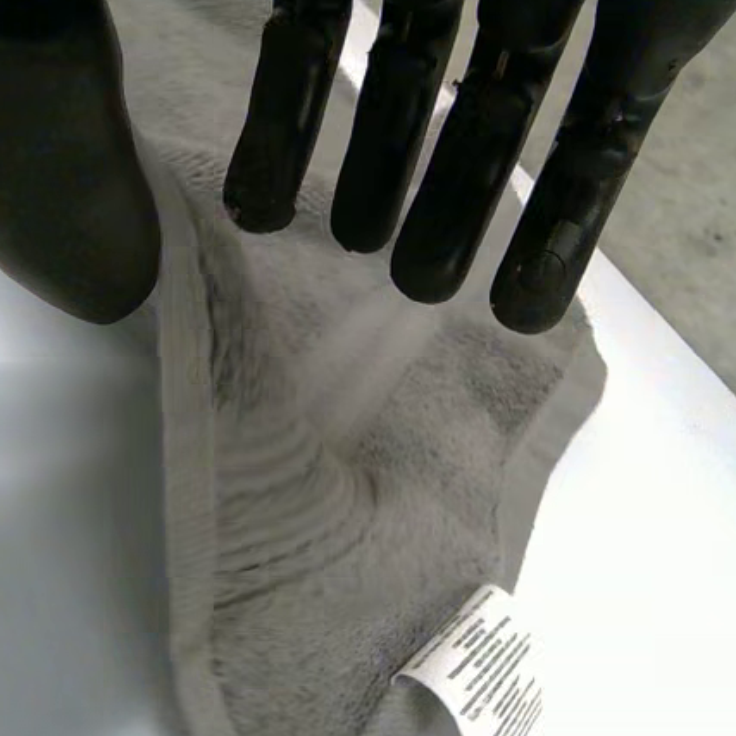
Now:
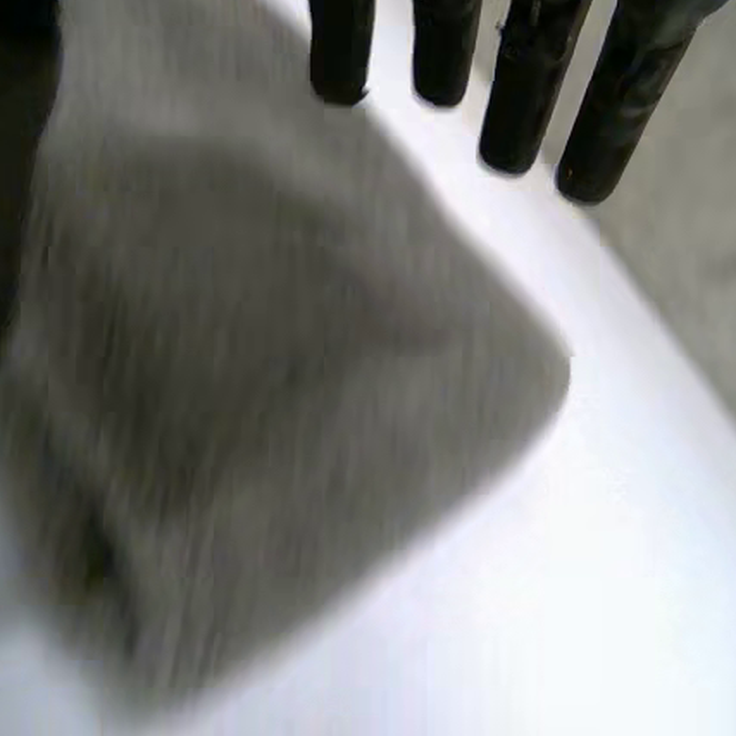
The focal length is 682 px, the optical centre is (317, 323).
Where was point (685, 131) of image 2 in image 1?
[695, 191]
